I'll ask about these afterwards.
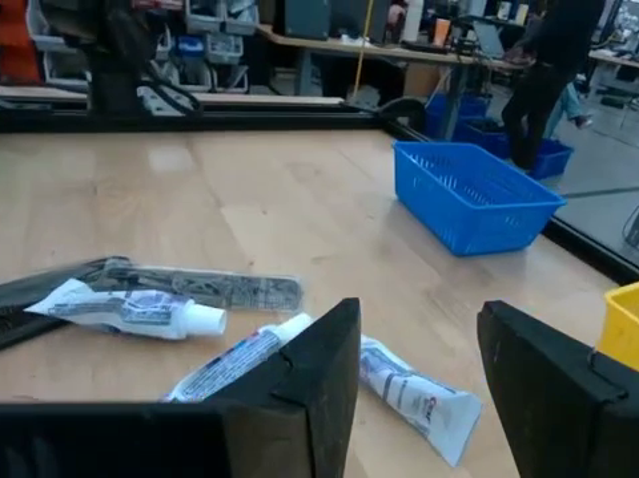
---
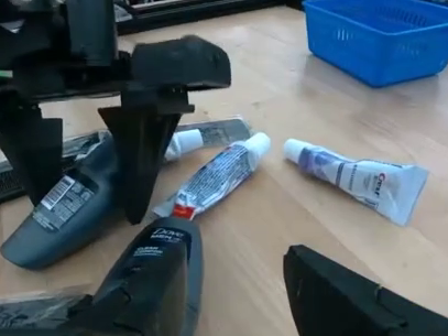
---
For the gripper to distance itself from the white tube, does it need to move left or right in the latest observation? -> left
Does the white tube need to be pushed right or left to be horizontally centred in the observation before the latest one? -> right
